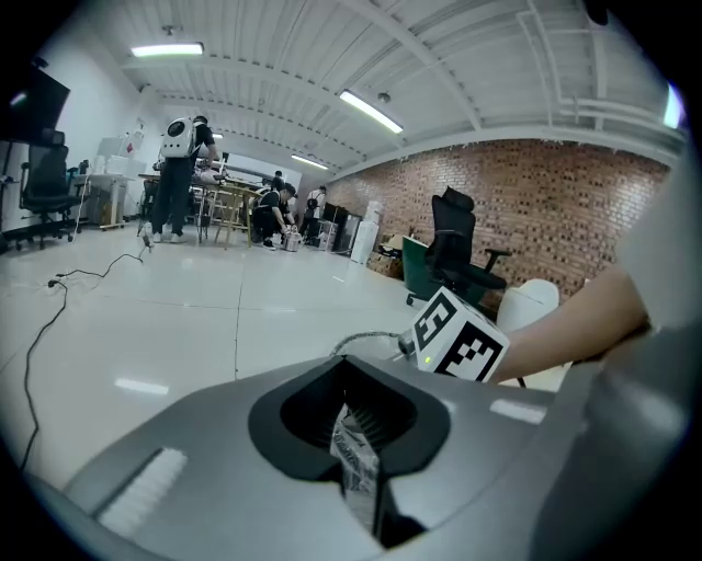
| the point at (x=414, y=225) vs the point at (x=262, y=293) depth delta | 5.8 ft |
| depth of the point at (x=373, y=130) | 9.2 ft |
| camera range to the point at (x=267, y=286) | 3.3 ft |
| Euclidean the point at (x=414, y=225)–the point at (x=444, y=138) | 5.7 ft |
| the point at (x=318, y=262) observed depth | 7.4 ft |
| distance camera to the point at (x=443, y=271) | 3.4 ft |
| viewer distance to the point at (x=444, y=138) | 7.0 ft |
